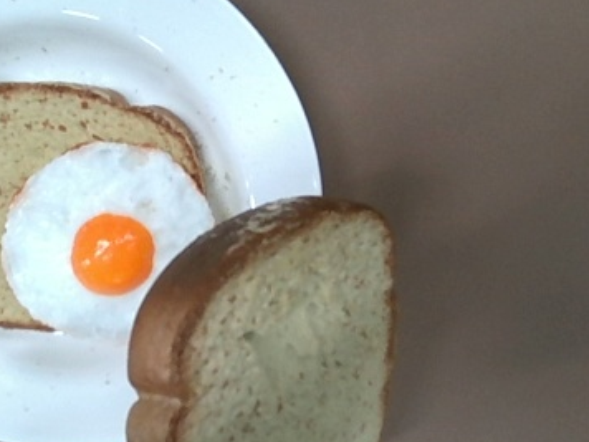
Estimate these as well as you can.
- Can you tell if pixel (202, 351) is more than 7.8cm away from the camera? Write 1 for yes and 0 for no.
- 1
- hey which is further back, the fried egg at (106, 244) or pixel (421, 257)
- Probably pixel (421, 257).
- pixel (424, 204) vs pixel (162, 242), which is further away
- Probably pixel (424, 204).
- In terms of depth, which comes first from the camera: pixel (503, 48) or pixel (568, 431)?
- Pretty sure it's pixel (503, 48).
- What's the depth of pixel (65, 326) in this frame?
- About 26.8cm from the camera.
